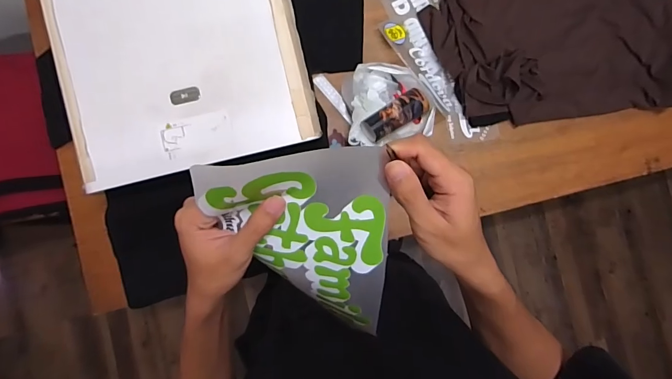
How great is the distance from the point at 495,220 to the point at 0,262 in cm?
205.9

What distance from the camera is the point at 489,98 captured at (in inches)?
30.79

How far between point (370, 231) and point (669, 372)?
2.10 meters

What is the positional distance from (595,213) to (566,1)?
1.18 metres

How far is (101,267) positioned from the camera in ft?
2.42

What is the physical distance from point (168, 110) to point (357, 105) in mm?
352

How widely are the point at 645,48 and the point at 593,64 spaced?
110mm

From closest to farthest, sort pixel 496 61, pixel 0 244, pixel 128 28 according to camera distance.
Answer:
pixel 128 28, pixel 496 61, pixel 0 244

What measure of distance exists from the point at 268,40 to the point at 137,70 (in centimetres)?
22.1

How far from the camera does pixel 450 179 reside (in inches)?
10.59

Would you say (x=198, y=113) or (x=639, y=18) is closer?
(x=198, y=113)

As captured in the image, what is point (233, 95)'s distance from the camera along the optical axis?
0.62 metres

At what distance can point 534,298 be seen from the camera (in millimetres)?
1617

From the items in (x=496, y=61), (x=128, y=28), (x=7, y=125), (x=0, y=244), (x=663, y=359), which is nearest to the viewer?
(x=128, y=28)

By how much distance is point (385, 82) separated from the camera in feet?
2.59

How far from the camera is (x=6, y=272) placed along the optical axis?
1.51m

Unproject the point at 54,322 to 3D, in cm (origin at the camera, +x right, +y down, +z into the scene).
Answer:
(-120.2, 56.8, 157.3)

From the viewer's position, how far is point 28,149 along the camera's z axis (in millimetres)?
1146

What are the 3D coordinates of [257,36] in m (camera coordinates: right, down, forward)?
(-0.133, -0.257, 0.621)

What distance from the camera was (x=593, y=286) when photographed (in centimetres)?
162.8

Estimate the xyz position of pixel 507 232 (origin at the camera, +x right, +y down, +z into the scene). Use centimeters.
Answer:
(74.5, 18.5, 160.4)

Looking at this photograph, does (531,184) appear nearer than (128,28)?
No

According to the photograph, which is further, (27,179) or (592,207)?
(592,207)
